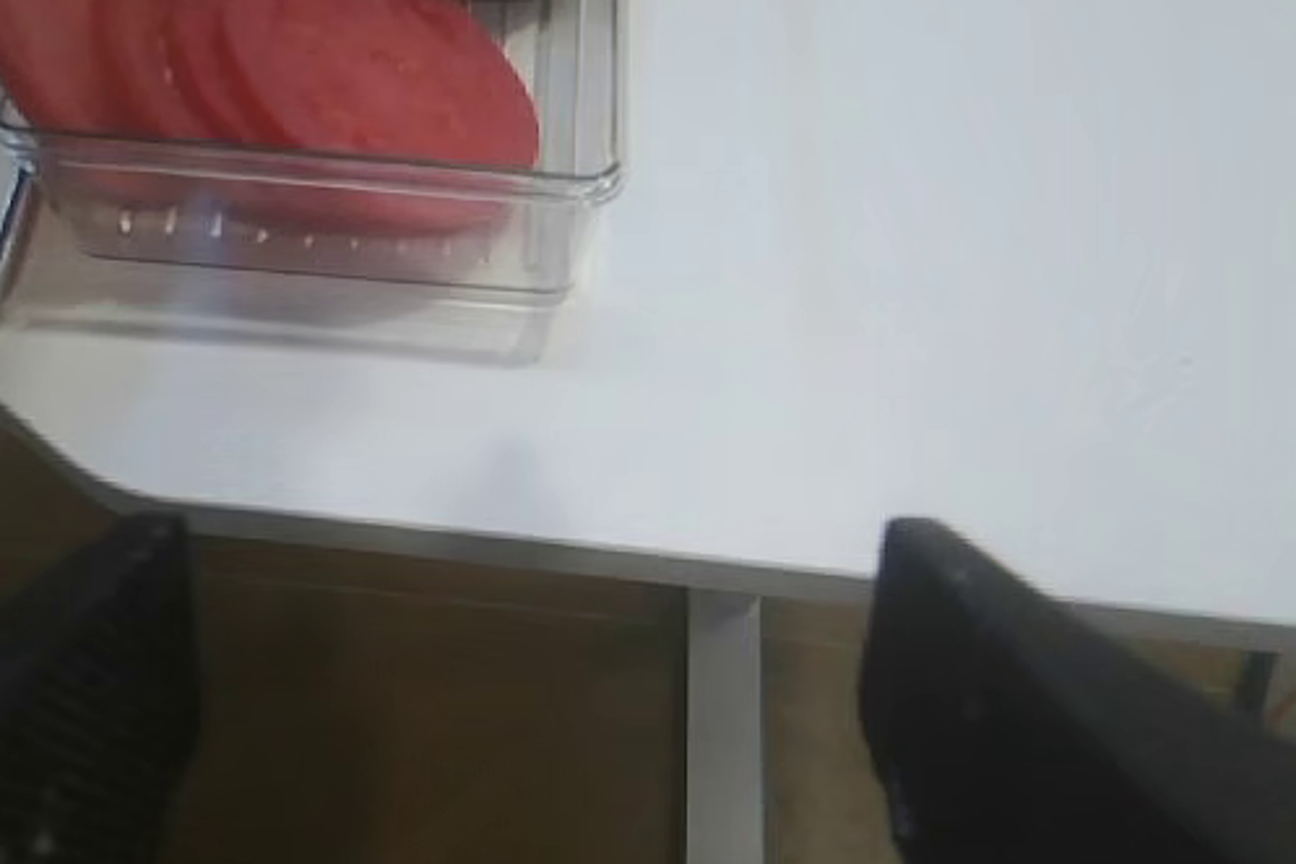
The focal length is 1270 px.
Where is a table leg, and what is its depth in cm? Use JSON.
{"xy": [722, 782], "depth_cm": 109.3}
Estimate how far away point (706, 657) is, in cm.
114.7
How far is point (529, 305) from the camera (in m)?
0.309
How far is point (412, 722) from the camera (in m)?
1.113
